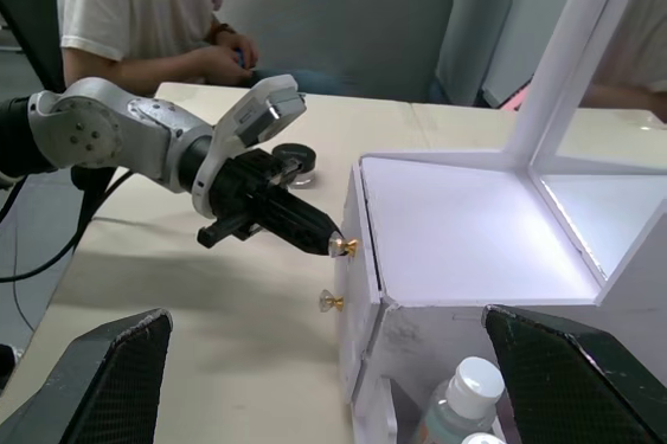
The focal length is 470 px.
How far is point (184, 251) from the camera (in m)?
0.431
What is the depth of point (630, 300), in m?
0.236
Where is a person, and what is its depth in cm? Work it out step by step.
Position in the image: (164, 36)
Opposite edges: (61, 47), (255, 47)
Size in pixels = 255 − 61 = 194 px
Real size ≈ 40.6 cm
Depth = focal length × real size ÷ size in pixels = 470 × 40.6 ÷ 194 = 98.4 cm
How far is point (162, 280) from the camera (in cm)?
40.0
